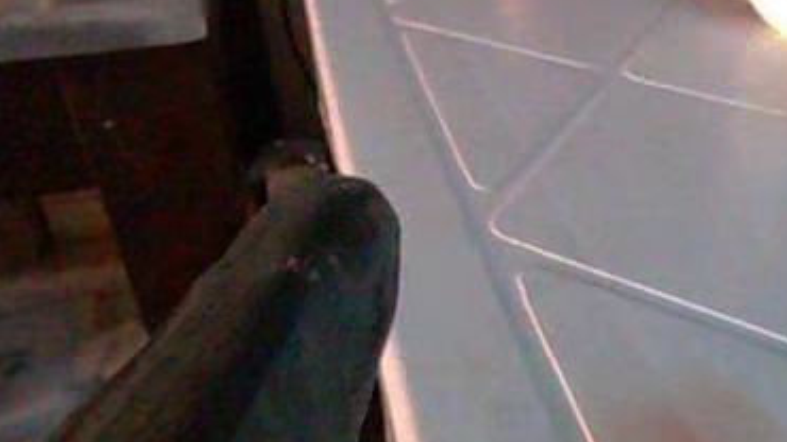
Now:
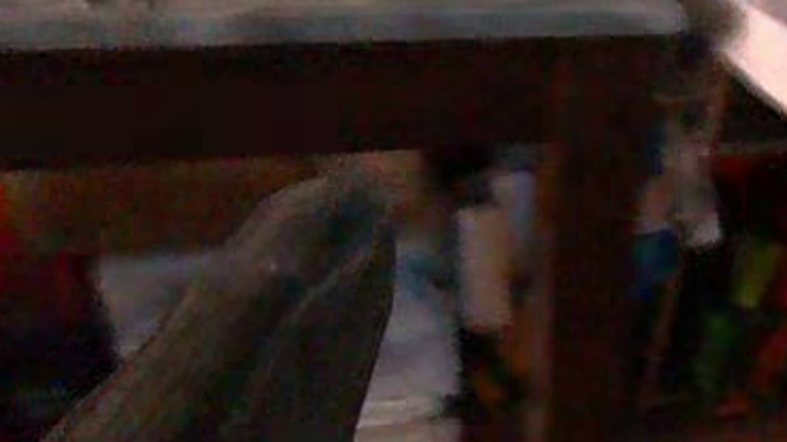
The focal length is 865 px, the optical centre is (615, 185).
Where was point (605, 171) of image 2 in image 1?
[170, 216]
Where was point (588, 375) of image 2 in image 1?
out of view
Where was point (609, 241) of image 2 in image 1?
hidden
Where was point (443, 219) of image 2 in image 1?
hidden
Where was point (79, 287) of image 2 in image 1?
out of view
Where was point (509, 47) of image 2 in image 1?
out of view
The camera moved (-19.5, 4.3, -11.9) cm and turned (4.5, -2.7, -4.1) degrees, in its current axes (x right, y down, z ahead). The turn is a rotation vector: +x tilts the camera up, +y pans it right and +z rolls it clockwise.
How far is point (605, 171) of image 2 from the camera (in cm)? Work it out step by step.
Same point in image 1: (170, 216)
Lens distortion: small
Without the rotation = (170, 216) rotated by (-4.5, 2.7, 4.1) degrees = (215, 253)
Disparity in x = 215 − 605 = -390 px
Pixels from centre = 215 − 615 = -400 px
Depth = (focal length × move right − pixels from centre × move ahead) / disparity = (865 × (-19.5) − (-400) × (-11.9)) / (-390) = (-16867.5 − 4760) / (-390) = -21627.5 / (-390) = 55.5 cm
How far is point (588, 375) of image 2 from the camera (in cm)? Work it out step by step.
Same point in image 1: out of view, so can't triangulate
Depth ≈ 63.9 cm
